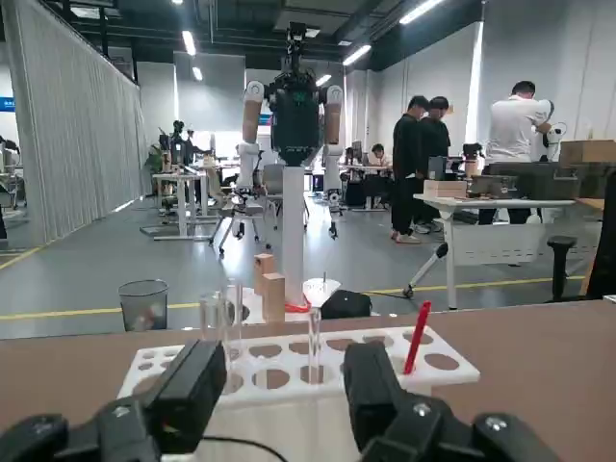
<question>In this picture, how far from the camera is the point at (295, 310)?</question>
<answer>2098 mm.</answer>
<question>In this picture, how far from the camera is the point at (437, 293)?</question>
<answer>2755 mm.</answer>
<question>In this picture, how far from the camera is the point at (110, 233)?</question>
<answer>4583 mm.</answer>
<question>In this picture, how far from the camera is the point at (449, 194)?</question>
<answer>2349 mm.</answer>
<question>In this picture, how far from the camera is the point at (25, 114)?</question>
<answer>3673 mm.</answer>
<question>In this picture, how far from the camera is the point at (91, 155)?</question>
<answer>5295 mm.</answer>
